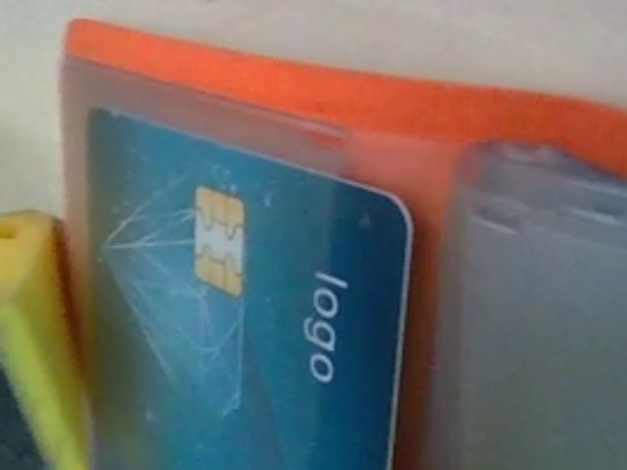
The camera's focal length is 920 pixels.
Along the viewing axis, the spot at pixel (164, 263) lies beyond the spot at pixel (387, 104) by 2.4 centimeters.
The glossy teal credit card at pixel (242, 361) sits 11.1 centimeters from the camera.
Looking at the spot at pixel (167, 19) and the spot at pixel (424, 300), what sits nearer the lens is the spot at pixel (424, 300).
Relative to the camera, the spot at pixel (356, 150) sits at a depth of 9.5 centimeters.
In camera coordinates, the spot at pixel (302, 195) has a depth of 10.0 centimeters.
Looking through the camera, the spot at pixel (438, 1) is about 8.9 centimeters away.
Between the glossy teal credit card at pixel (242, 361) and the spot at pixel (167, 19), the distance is 4.3 centimeters.
